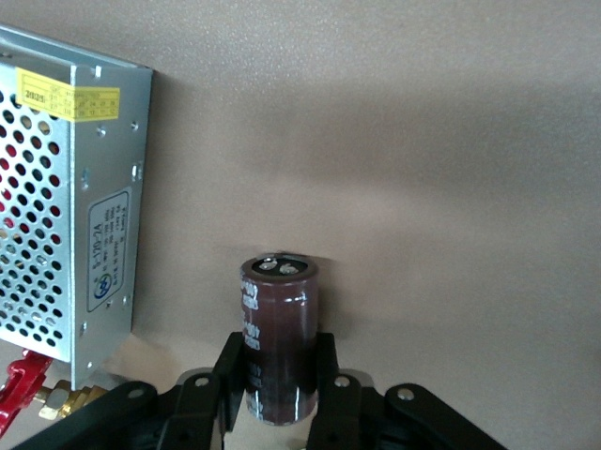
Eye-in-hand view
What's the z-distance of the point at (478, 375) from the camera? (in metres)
0.154 m.
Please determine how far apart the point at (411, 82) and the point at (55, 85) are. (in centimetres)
Approximately 10.7 cm.
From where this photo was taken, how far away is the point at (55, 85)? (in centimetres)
Somewhere near 10.1 cm.
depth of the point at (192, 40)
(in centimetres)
Depth: 12.7 cm.
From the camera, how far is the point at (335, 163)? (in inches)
5.3 in, roughly.
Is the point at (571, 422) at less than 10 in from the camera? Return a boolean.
True
